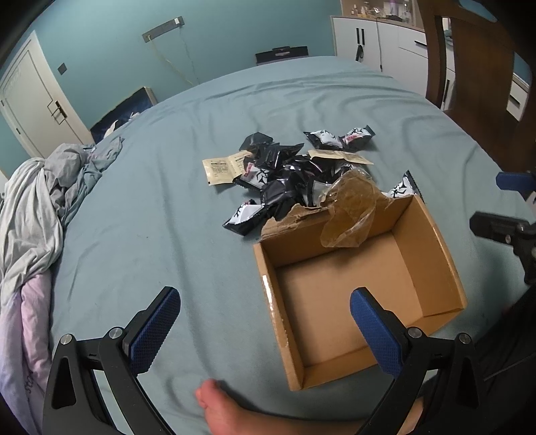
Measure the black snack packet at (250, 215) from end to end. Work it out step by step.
Actual size ≈ 4.5 cm
Opposite edges: (235, 232), (260, 205)
Size in the image = sqrt((260 - 235)^2 + (232 - 205)^2) = 37 px
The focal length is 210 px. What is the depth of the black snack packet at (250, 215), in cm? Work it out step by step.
Distance from the camera = focal length * actual size / size in the image = 210 * 4.5 / 37 = 25.5 cm
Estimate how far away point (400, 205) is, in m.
0.184
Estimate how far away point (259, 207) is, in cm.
25.2
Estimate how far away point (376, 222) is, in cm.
20.3
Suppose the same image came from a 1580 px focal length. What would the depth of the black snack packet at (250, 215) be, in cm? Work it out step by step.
Distance from the camera = focal length * actual size / size in the image = 1580 * 4.5 / 37 = 192.2 cm
